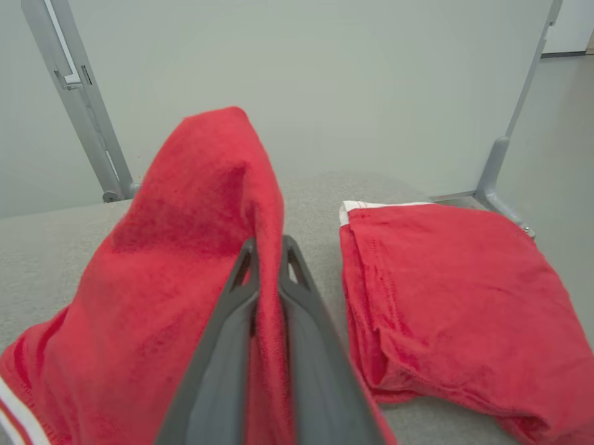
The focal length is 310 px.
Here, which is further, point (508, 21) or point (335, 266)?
point (508, 21)

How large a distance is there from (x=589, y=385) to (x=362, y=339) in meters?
0.119

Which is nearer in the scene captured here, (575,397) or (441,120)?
(575,397)

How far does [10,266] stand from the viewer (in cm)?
26.3

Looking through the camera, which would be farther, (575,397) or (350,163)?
(350,163)

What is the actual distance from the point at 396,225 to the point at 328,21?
542 millimetres

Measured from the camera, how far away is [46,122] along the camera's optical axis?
1.850 ft

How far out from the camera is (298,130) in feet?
2.402

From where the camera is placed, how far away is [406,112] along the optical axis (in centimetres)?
77.7

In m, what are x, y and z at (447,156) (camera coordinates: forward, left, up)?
(0.896, -0.410, 0.184)

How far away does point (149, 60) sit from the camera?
1.843 feet

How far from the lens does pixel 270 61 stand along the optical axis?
2.053ft

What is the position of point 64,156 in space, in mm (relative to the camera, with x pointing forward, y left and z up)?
(612, 515, 147)

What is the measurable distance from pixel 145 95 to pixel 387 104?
1.800 feet

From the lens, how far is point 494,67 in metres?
0.767

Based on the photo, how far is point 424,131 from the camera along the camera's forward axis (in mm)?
826

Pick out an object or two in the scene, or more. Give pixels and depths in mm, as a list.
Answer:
- red cloth (184, 246): 122 mm

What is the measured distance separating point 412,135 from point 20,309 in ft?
2.785
